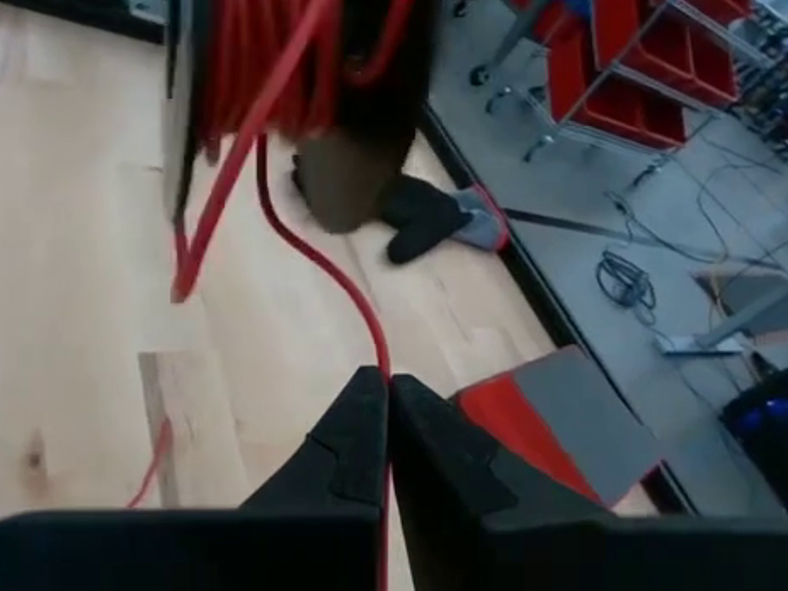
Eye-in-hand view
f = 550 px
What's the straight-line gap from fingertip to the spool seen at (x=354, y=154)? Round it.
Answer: 0.05 m
